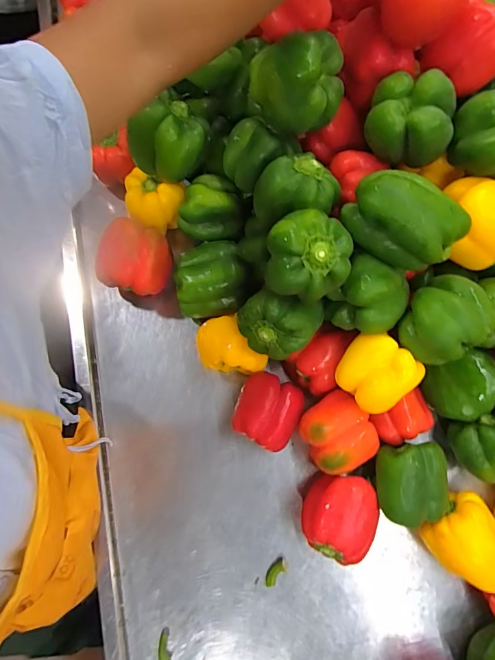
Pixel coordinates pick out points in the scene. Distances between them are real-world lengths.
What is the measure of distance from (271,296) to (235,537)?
1.075ft

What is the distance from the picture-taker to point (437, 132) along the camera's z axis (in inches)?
17.42

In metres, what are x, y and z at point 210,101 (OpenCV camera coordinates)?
(-0.053, -0.331, 0.590)

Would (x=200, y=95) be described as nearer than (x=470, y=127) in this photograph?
No

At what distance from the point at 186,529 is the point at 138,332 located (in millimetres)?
281

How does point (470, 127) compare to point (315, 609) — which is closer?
point (470, 127)

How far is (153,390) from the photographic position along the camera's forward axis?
1.929 feet

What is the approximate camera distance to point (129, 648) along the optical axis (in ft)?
1.63

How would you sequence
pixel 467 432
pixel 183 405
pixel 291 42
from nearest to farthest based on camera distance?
1. pixel 291 42
2. pixel 467 432
3. pixel 183 405

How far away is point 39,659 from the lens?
0.69 metres

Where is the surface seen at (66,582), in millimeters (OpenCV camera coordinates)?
(-197, 275, 443)

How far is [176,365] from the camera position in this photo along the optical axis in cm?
59.8

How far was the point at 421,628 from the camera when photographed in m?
0.52

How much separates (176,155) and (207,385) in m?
0.31

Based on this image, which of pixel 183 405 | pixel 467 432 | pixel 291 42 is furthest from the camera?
pixel 183 405

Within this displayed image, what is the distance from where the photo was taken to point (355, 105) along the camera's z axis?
498mm

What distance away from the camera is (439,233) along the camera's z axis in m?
0.40

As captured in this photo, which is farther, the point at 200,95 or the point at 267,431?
the point at 200,95

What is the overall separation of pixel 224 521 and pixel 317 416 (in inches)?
7.62

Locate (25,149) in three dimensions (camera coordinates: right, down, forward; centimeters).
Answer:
(-13.1, -10.7, 24.1)

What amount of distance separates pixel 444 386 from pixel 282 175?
1.063 feet

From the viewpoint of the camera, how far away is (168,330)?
609 mm

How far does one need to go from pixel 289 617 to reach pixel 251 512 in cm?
13.2
